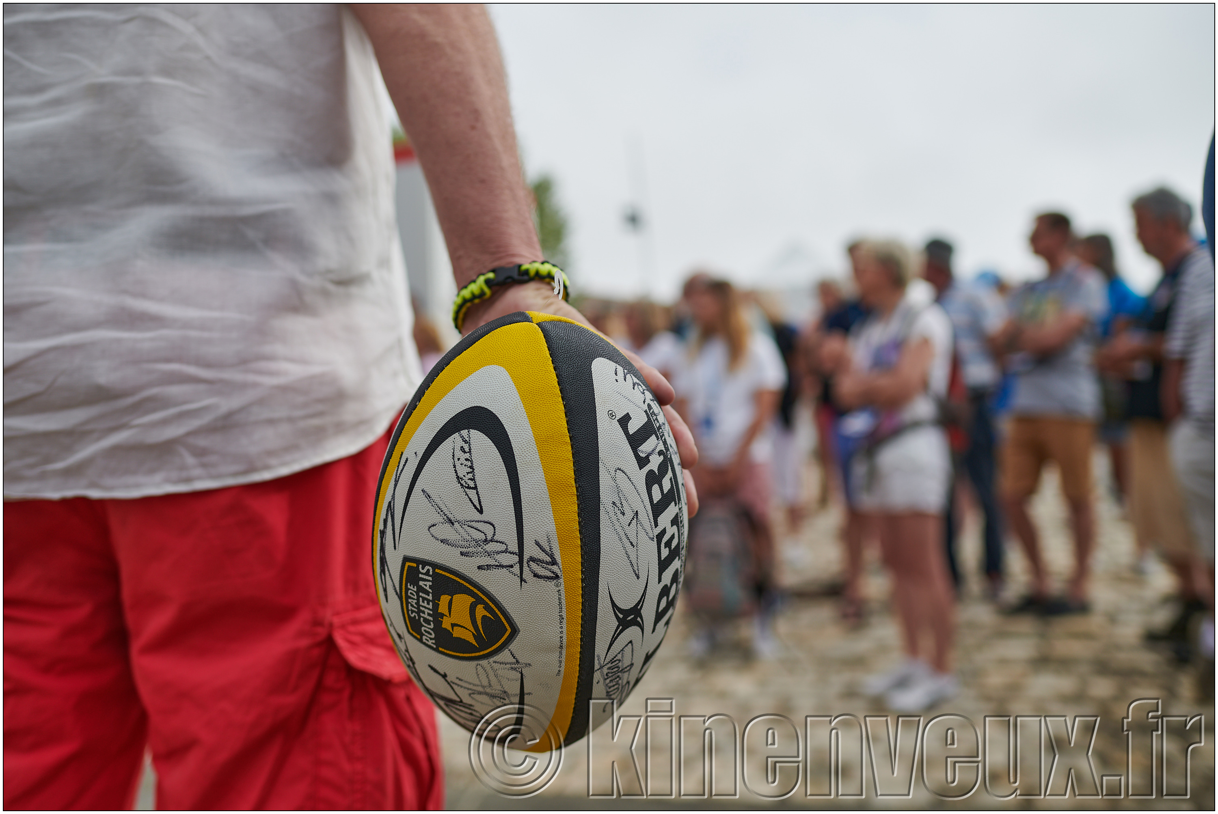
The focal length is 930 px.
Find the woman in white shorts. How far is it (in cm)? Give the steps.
Location: (899, 464)
Opposite edges: (881, 241), (925, 708)
Span in the image = sqrt((925 - 881)^2 + (708 - 241)^2) = 469 px
Actual span ≈ 163.0 cm
Depth = focal length * actual span / span in the image = 930 * 163.0 / 469 = 323.2 cm
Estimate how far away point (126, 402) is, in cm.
127.1
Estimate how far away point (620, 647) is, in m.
1.206
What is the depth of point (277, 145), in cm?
131.5
